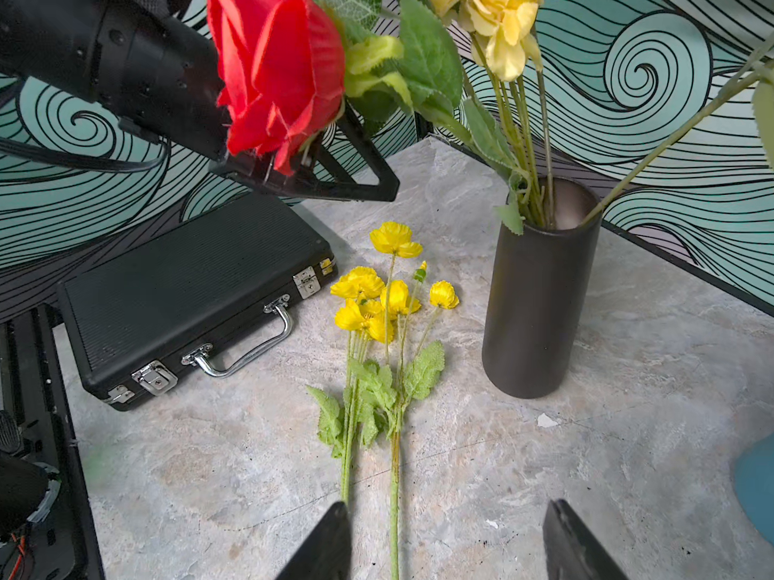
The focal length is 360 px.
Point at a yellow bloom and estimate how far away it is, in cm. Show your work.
Position in the image: (390, 238)
Endpoints: (370, 232), (421, 245)
Span in the image = √((421 - 370)² + (245 - 232)²) = 53 px
Real span ≈ 6.7 cm
Distance = focal length × real span / span in the image = 360 × 6.7 / 53 = 45.5 cm
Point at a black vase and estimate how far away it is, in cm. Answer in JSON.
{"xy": [543, 261], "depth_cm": 27.4}
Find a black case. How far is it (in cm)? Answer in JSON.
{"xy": [183, 292], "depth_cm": 44.2}
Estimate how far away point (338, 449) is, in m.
0.374
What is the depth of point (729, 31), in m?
0.395
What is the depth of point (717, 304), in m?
0.478
